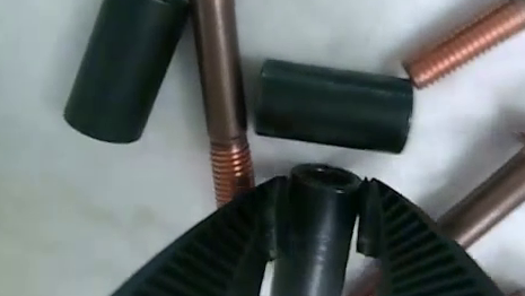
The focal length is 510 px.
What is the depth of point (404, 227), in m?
0.10
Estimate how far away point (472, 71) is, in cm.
11.8
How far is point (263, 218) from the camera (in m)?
0.11
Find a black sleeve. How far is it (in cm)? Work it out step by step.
Location: (311, 254)
Endpoints: (277, 234), (349, 249)
Size in pixels = sqrt((349 - 277)**2 + (249 - 234)**2) = 74 px
Actual size ~ 1.7 cm
Depth = focal length * actual size / size in pixels = 510 * 1.7 / 74 = 11.7 cm
